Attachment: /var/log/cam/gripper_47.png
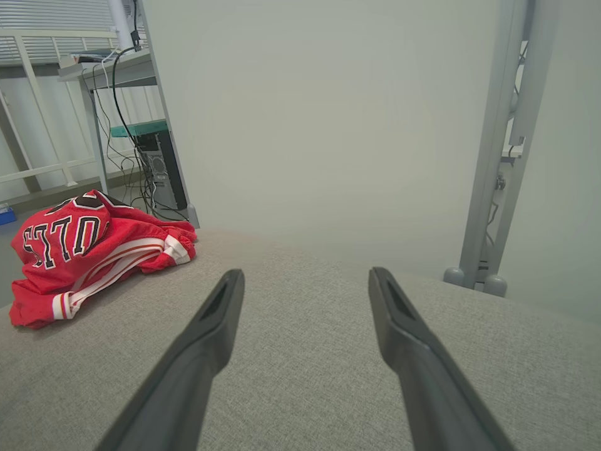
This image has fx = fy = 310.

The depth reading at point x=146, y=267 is 424 mm.
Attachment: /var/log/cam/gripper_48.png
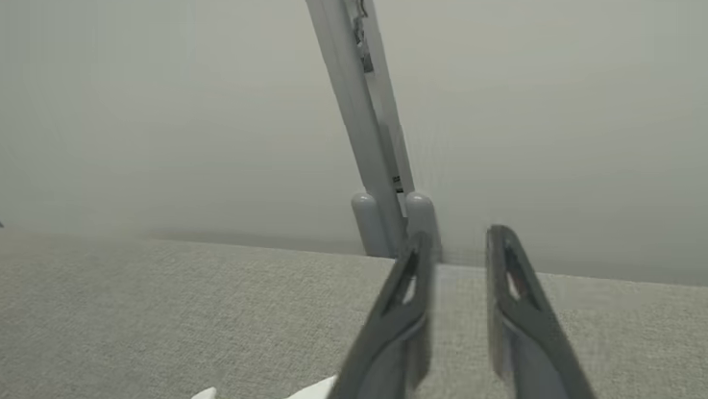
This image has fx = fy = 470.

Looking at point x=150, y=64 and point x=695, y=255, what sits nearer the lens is point x=695, y=255.
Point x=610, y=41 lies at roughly 390 mm from the camera.
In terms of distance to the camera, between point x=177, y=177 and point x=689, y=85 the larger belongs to point x=177, y=177.
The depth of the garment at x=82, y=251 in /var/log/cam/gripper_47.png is 354 mm.
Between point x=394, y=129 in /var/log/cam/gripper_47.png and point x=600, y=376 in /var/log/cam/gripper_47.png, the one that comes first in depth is point x=600, y=376 in /var/log/cam/gripper_47.png.
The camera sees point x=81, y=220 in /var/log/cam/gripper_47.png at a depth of 380 mm.
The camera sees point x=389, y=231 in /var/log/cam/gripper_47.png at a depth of 695 mm.
